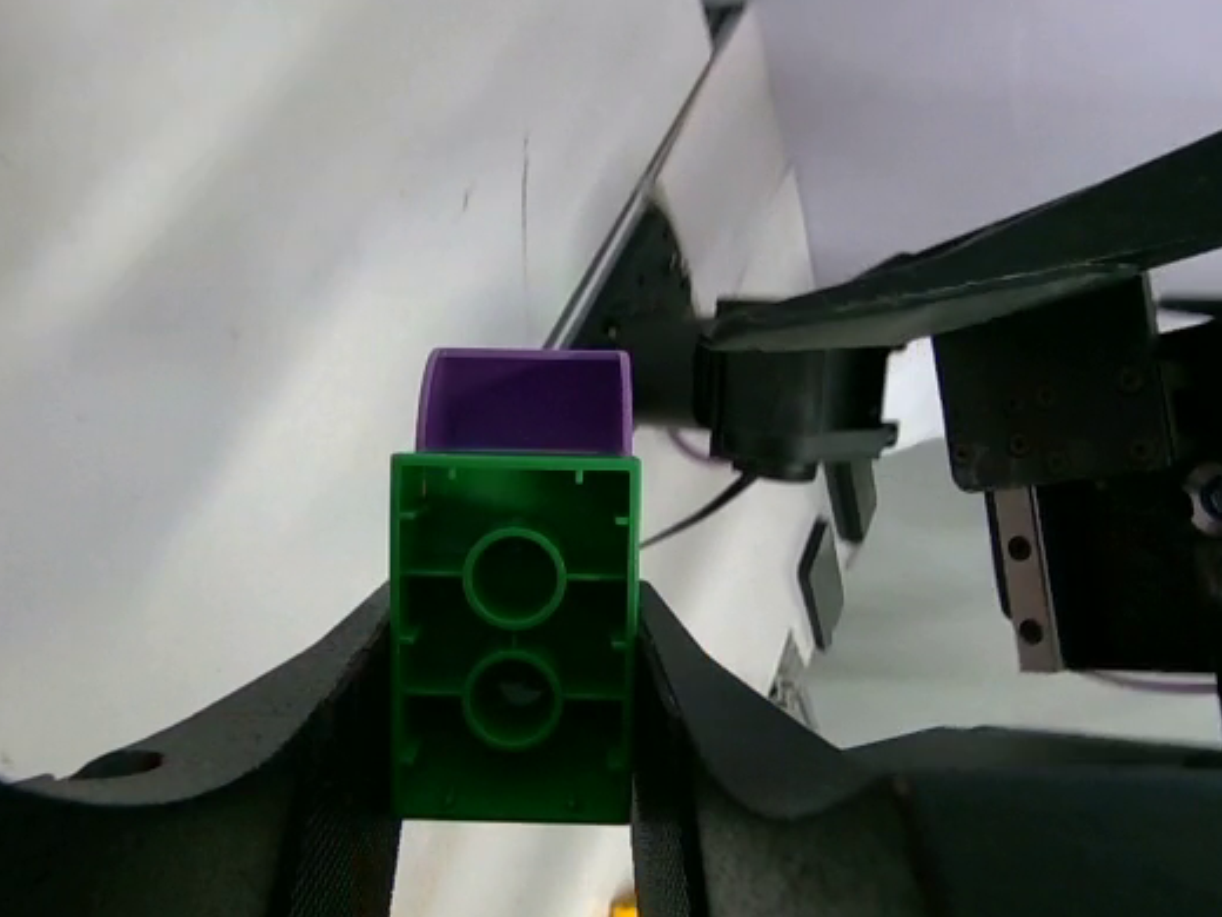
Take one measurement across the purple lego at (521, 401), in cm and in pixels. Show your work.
True span ~ 2.9 cm
Edge pixels: (422, 400), (631, 403)
Span in the image = sqrt((631 - 422)**2 + (403 - 400)**2) = 209 px
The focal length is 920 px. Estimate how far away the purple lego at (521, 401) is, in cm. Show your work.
Depth = focal length * true span / span in the image = 920 * 2.9 / 209 = 12.8 cm
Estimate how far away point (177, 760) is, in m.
0.076
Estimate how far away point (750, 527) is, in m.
0.765
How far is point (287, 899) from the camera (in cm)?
7.2
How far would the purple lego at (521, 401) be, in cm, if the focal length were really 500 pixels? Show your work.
Depth = focal length * true span / span in the image = 500 * 2.9 / 209 = 6.9 cm
